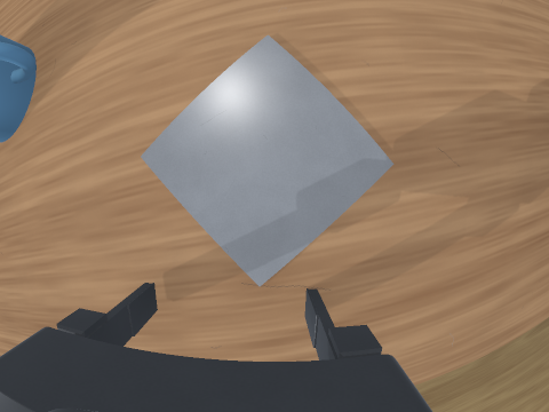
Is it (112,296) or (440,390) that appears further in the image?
(440,390)

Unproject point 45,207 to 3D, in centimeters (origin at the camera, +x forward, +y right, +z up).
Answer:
(14.0, -15.6, -0.1)

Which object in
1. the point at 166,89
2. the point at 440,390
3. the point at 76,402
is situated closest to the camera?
the point at 76,402

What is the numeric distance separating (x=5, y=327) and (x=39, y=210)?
0.16 metres

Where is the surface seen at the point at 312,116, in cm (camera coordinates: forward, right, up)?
(12.8, 1.9, 4.4)

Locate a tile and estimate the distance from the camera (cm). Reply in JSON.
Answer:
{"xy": [265, 159], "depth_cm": 13.1}

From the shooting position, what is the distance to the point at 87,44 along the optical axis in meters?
0.13

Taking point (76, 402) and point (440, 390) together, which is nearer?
point (76, 402)

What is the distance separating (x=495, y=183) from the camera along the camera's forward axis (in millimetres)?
131

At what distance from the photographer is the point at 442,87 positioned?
0.416ft

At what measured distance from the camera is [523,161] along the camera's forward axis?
0.13 metres

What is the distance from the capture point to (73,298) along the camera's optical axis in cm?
14.6

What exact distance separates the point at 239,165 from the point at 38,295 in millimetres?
190

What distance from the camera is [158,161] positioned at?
0.433 ft

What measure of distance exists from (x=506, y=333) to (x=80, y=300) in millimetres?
315

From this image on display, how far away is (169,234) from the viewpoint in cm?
13.9

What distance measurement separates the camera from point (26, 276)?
146mm

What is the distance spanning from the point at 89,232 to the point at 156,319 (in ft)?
0.22
